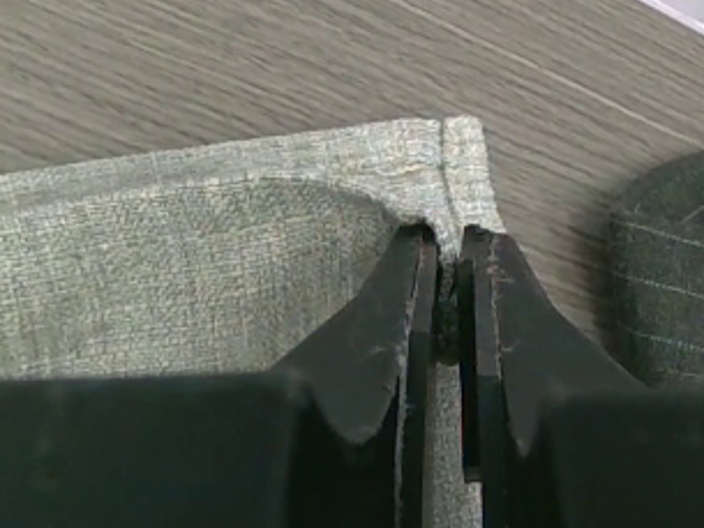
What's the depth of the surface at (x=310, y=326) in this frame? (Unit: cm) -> Approx. 18 centimeters
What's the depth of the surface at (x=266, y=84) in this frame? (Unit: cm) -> Approx. 21 centimeters
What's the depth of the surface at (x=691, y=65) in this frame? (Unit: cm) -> Approx. 25 centimeters
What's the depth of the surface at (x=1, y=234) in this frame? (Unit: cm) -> Approx. 17 centimeters
